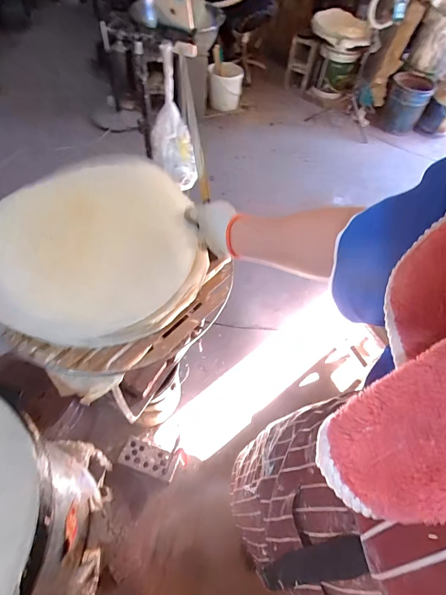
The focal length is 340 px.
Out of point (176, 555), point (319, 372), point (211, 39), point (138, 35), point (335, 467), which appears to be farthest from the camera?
point (211, 39)

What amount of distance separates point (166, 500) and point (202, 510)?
129mm

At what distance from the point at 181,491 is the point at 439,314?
122.5 cm

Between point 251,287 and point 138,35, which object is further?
point 251,287

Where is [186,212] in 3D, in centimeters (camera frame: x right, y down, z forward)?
(-6.6, -15.2, 60.2)

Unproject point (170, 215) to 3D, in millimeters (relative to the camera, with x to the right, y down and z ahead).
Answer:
(-99, -155, 636)

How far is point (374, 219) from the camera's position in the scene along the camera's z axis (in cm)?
33.6

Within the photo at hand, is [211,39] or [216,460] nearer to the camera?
[216,460]

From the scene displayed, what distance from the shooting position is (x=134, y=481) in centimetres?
116.5

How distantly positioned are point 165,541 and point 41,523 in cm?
88.4

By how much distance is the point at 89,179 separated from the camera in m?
0.639

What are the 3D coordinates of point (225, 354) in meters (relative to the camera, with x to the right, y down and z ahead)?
(0.009, 0.255, 1.509)

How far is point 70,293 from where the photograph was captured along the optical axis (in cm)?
55.3

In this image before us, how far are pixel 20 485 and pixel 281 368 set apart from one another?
1288 mm

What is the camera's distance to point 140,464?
1141 mm

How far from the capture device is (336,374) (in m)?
1.496

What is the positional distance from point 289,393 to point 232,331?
0.368 m

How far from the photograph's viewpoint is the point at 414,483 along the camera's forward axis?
141mm

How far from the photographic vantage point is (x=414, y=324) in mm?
193

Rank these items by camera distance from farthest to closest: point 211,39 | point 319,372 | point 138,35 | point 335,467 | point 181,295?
point 211,39 → point 319,372 → point 138,35 → point 181,295 → point 335,467

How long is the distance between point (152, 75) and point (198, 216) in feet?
1.556

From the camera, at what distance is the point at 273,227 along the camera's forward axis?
18.64 inches

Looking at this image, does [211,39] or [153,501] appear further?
[211,39]
